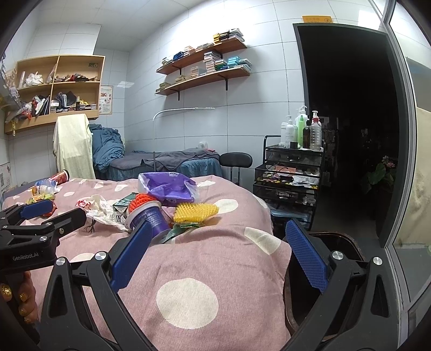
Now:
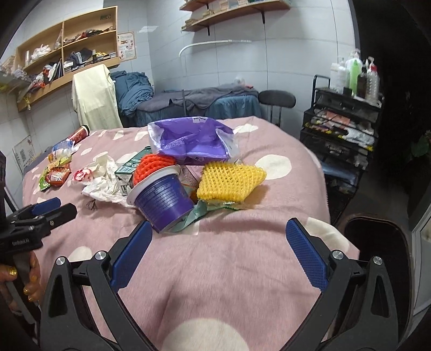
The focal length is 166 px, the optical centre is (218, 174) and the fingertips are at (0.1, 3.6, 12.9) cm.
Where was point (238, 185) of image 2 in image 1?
[199, 212]
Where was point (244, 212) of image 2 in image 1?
[204, 227]
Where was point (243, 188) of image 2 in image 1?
[202, 213]
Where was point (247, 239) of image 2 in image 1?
[207, 242]
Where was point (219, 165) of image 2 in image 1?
[187, 204]
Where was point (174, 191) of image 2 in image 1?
[159, 216]
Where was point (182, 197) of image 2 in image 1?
[164, 221]
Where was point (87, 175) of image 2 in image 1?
[88, 205]
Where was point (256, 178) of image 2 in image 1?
[211, 210]
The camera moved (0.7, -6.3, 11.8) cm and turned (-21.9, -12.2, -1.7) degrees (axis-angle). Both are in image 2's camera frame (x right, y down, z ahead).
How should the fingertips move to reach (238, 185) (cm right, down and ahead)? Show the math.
Match in image 1: (199, 212)
Lens distortion: small
With the camera's turn undone = (199, 212) rotated by (21.9, 12.2, 1.7) degrees = (235, 147)
Disparity in y = 147 - 185 = -38 px
Pixels from centre = 147 - 174 = -27 px
Depth = (focal length * move down - pixels from centre * move ahead) / disparity = (166 * (-6.3) - (-27) * 11.8) / (-38) = (-1045.8 - (-318.6)) / (-38) = -727.2 / (-38) = 19.1 cm
Right of the camera = (x - centre x) * depth / focal length = (238 - 218) * 19.1 / 166 = 2.3 cm
Down from the camera = (y - centre y) * depth / focal length = (185 - 174) * 19.1 / 166 = 1.3 cm
Offset = (right, down, depth) - fingertips = (2.3, 1.3, 19.1) - (0.1, 3.6, 12.9) = (2.2, -2.3, 6.2) cm
Would the fingertips close on that exact spot? no
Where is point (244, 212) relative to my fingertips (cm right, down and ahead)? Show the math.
Match in image 1: (204, 227)
Lens distortion: small
With the camera's turn undone = (204, 227) rotated by (21.9, 12.2, 1.7) degrees = (239, 162)
Disparity in y = 162 - 212 = -50 px
Pixels from centre = 162 - 174 = -12 px
Depth = (focal length * move down - pixels from centre * move ahead) / disparity = (166 * (-6.3) - (-12) * 11.8) / (-50) = (-1045.8 - (-141.6)) / (-50) = -904.2 / (-50) = 18.1 cm
Right of the camera = (x - centre x) * depth / focal length = (244 - 218) * 18.1 / 166 = 2.8 cm
Down from the camera = (y - centre y) * depth / focal length = (212 - 174) * 18.1 / 166 = 4.1 cm
Offset = (right, down, depth) - fingertips = (2.8, 4.1, 18.1) - (0.1, 3.6, 12.9) = (2.7, 0.5, 5.2) cm
Would the fingertips close on that exact spot? no
